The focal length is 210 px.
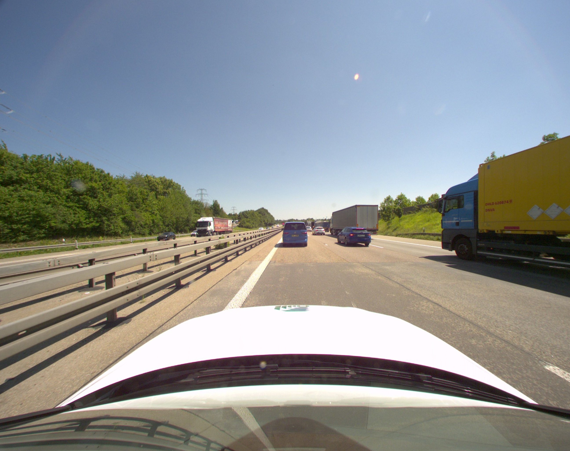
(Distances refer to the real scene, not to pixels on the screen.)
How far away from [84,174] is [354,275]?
4300cm

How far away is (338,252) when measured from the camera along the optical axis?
40.3ft

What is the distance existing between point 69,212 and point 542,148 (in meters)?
42.3

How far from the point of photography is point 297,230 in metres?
15.3

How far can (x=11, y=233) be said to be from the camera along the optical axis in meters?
21.9

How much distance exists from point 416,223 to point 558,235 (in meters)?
29.2

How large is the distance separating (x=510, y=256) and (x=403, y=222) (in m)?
38.2

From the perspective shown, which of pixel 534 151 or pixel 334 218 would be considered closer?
pixel 534 151

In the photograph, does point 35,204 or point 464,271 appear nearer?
point 464,271

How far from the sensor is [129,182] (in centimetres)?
5919

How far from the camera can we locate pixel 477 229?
8829 millimetres

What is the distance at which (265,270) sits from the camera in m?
7.33

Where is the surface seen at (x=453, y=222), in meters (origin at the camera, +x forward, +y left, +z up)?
(10.13, -7.80, 0.10)

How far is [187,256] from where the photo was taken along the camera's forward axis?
11605 millimetres

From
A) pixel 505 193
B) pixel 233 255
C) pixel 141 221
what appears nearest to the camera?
pixel 505 193

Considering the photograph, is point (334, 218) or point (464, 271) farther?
point (334, 218)

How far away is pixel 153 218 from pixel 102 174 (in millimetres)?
14851

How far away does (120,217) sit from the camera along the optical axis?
39.7 m

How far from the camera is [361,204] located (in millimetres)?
24315

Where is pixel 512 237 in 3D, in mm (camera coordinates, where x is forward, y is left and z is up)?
(8017, -8404, -496)

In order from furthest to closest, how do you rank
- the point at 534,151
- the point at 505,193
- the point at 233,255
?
the point at 233,255 → the point at 505,193 → the point at 534,151

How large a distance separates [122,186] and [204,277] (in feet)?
174

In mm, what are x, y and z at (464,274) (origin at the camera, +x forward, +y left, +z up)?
(6530, -5380, -1527)
